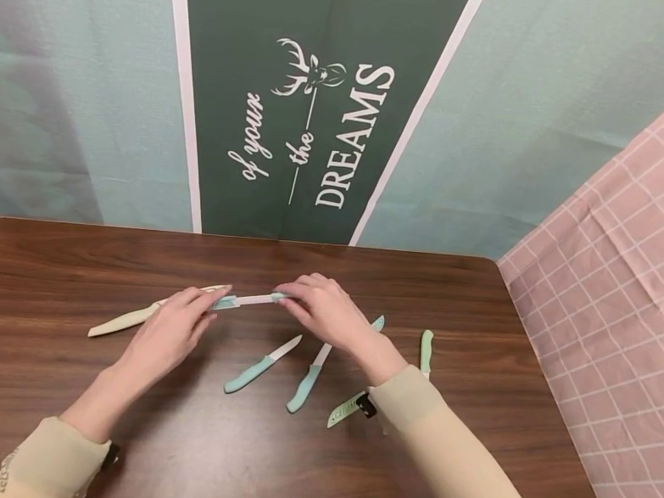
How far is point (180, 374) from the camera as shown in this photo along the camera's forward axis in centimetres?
57.1

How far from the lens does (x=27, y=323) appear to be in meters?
0.564

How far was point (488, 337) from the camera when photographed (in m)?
0.742

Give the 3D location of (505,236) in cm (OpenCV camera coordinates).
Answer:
(35.4, -2.9, 81.1)

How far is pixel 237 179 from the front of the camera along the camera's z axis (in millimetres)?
628

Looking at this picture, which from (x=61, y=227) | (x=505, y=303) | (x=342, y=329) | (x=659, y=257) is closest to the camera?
(x=342, y=329)

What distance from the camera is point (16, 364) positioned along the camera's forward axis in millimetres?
525

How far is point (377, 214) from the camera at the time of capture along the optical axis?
738 mm

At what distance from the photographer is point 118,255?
2.179 ft

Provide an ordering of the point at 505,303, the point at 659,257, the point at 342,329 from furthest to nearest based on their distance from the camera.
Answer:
1. the point at 505,303
2. the point at 659,257
3. the point at 342,329

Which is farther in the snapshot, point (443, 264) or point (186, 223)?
point (443, 264)

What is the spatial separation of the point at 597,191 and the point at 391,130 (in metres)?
0.373

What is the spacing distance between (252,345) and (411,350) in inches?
10.71

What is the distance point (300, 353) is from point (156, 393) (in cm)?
21.8

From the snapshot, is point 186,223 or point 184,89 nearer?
point 184,89

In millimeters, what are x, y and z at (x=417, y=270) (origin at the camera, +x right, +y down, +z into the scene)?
(175, 50, 807)

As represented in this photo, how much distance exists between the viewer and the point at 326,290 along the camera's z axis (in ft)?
1.619

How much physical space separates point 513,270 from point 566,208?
0.622 feet

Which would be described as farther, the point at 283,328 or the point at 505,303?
the point at 505,303

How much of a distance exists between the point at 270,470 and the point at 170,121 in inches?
21.31

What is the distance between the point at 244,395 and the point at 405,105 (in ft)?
1.686

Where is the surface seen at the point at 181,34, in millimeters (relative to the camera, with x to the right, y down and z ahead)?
(-169, -267, 428)

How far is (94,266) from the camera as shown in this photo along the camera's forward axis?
0.644m
